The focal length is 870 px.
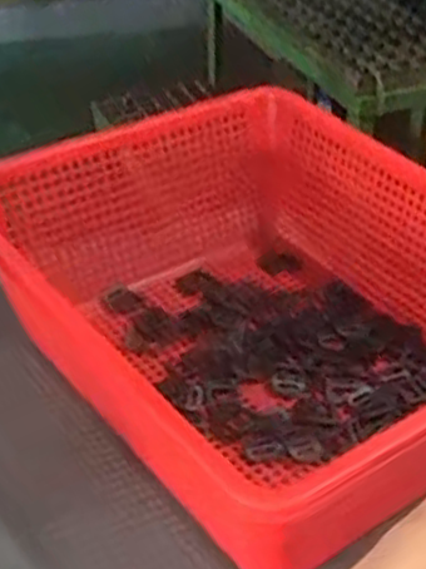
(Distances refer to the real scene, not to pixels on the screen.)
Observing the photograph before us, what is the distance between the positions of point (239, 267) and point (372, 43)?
801 millimetres

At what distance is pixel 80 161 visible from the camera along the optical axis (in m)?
0.691

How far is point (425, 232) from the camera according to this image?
67.3cm

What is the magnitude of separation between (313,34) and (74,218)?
910 millimetres

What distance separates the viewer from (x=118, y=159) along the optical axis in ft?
2.334

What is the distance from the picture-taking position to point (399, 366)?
25.62 inches

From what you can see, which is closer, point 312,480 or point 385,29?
point 312,480

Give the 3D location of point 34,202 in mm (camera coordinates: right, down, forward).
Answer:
(-130, -59, 679)

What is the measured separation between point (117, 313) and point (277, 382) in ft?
0.506

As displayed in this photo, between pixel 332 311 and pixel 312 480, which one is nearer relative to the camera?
pixel 312 480

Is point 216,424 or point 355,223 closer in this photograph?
point 216,424

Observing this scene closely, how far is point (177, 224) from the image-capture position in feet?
2.480

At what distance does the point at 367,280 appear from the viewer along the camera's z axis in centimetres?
72.5

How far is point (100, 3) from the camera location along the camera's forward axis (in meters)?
2.578

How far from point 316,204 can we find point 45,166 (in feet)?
0.750

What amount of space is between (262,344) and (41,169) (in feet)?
0.682

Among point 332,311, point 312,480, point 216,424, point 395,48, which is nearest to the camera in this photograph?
point 312,480

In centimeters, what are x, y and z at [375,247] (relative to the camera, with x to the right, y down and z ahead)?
(13.5, -3.1, 72.0)

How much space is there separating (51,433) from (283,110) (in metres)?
0.330

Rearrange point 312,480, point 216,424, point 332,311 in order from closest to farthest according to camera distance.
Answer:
1. point 312,480
2. point 216,424
3. point 332,311

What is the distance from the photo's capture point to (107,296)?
73.5 cm

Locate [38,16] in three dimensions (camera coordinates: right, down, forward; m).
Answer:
(-0.477, -0.737, 2.618)

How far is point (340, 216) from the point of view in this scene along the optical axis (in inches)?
29.27
